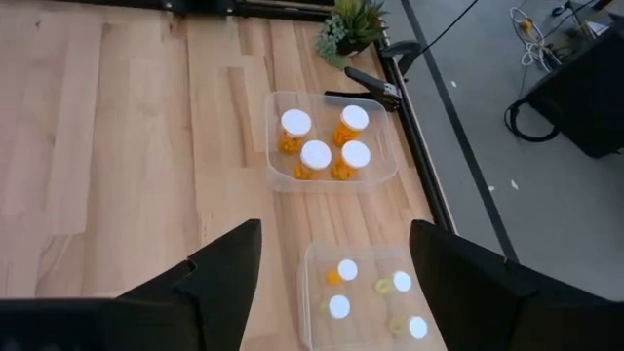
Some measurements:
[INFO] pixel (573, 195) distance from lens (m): 1.86
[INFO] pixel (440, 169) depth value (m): 1.68
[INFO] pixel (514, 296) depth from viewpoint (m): 0.06
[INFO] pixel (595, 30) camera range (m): 2.52
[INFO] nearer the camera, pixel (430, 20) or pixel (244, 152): pixel (244, 152)
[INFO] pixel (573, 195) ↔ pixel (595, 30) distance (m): 1.60
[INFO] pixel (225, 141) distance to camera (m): 0.51
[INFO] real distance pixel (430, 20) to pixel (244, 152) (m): 2.25
